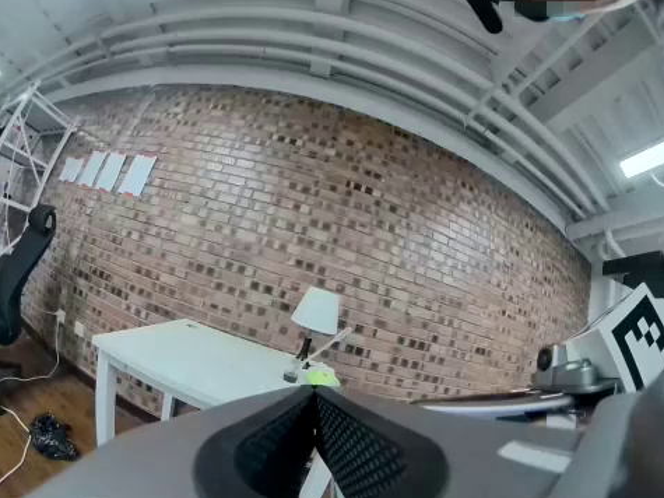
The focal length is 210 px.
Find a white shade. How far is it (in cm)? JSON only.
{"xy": [316, 314], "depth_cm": 86.4}
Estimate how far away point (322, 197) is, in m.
1.16
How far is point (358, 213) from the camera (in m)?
1.17
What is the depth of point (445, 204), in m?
1.22
